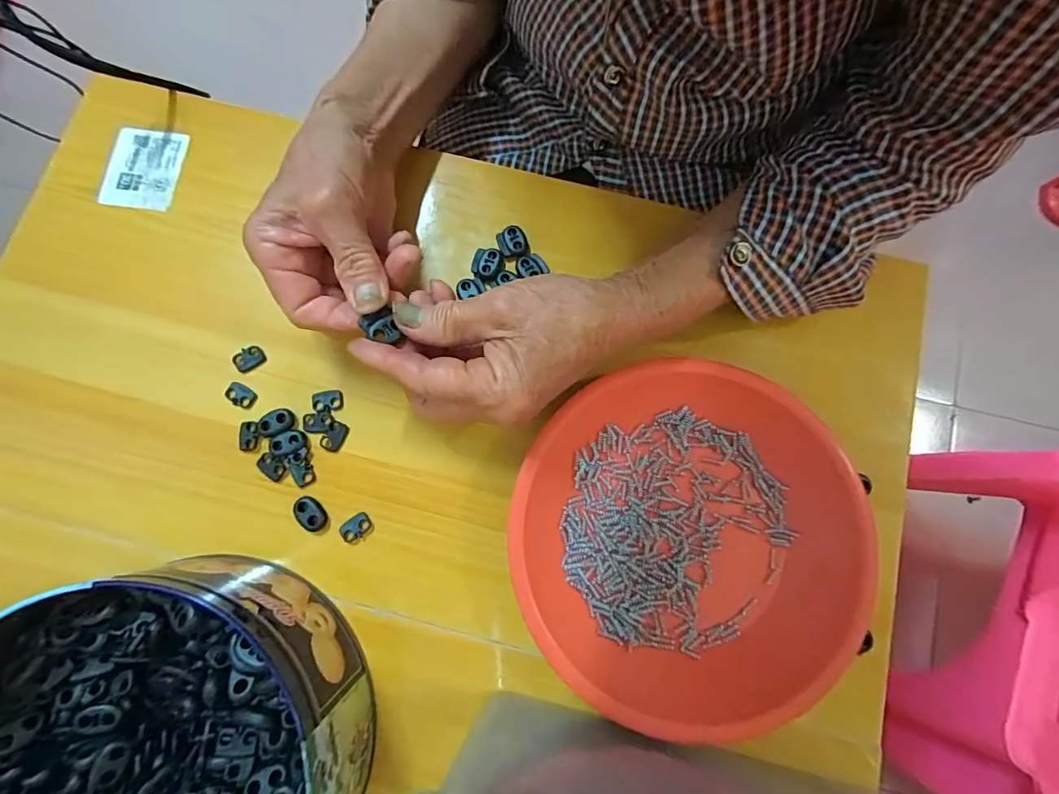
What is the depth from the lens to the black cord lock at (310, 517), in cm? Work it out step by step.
Opposite edges: (310, 496), (310, 532)
Real size parallel to the image plane ≈ 2.2 cm
Apparent size = 532 − 496 = 36 px
Focal length ≈ 470 px
Distance = focal length × real size ÷ apparent size = 470 × 2.2 ÷ 36 = 28.7 cm
